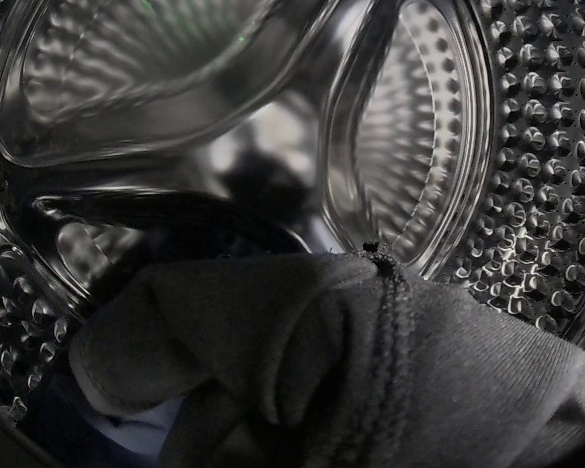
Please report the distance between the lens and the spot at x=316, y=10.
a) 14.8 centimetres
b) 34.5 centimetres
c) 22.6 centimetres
a
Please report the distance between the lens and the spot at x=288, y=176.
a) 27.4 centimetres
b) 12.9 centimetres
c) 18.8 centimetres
c
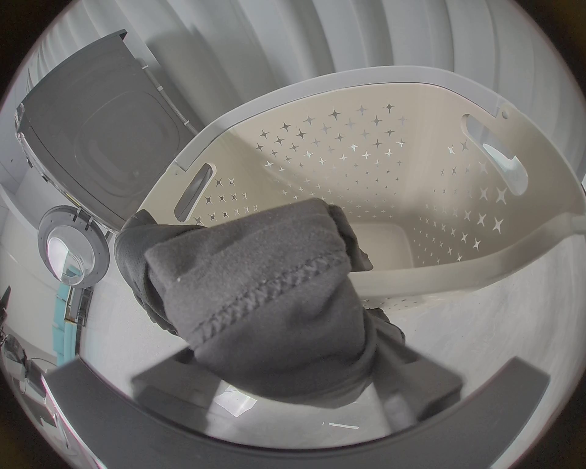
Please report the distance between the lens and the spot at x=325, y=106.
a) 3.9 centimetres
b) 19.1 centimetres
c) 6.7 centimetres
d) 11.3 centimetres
b
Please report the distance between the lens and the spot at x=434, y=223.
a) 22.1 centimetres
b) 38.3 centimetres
a
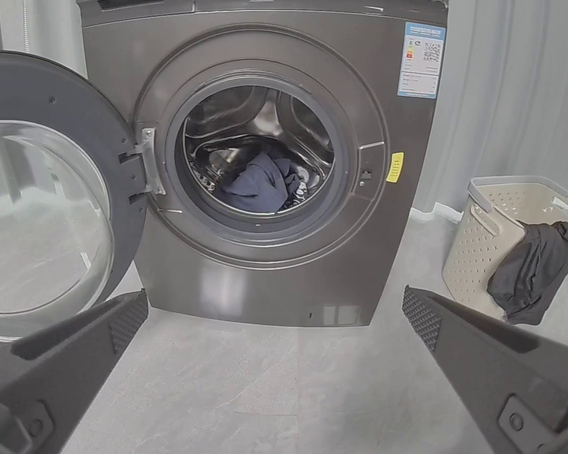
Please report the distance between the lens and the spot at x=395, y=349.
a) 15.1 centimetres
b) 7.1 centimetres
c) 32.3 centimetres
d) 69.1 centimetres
d
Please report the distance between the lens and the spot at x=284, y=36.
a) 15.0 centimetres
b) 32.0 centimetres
b
